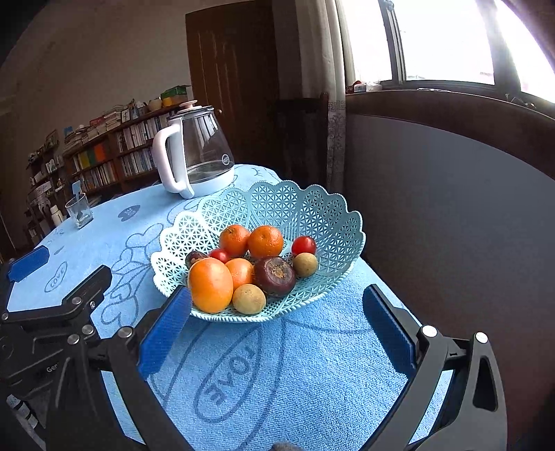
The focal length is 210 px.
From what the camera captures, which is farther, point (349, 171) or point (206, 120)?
point (349, 171)

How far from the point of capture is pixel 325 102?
0.94 metres

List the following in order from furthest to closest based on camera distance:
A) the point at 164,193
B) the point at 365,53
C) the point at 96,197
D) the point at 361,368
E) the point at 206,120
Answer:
the point at 96,197 → the point at 365,53 → the point at 164,193 → the point at 206,120 → the point at 361,368

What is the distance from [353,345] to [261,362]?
0.07 meters

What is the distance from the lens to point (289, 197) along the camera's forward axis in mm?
285

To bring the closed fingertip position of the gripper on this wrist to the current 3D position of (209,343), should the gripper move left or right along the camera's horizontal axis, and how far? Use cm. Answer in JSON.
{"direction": "left", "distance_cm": 5.7}

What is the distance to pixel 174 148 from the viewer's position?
364mm

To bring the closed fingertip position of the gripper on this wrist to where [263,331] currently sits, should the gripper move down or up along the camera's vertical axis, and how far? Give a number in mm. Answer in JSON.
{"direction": "down", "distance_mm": 52}

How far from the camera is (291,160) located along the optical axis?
1.33 metres

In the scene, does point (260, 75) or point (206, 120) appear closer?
point (206, 120)

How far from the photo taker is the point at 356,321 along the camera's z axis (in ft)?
0.51

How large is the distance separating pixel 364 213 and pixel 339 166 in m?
0.30

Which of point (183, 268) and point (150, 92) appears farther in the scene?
point (150, 92)

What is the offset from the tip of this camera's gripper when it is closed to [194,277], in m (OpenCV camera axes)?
(-0.063, 0.003, 0.025)

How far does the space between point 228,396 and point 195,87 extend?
2.11 m

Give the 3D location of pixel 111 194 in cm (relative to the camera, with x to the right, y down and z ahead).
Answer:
(-179.7, -36.4, 182.2)

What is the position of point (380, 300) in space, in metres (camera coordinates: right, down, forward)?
(0.050, 0.035, 0.089)

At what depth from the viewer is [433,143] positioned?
460 millimetres

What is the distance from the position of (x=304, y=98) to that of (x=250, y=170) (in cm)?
84.0

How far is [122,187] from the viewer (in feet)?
5.72

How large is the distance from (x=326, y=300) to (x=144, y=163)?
2.08 meters

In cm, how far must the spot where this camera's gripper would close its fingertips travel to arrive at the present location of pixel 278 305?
6.4

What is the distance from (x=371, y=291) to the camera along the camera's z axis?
0.10m

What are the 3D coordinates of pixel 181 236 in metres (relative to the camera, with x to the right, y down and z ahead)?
(-0.113, 0.011, 0.241)

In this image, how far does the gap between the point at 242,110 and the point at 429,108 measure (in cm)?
165.3

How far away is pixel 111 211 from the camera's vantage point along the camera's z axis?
1.437 ft

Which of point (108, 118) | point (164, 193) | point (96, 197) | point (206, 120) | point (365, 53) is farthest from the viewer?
point (96, 197)
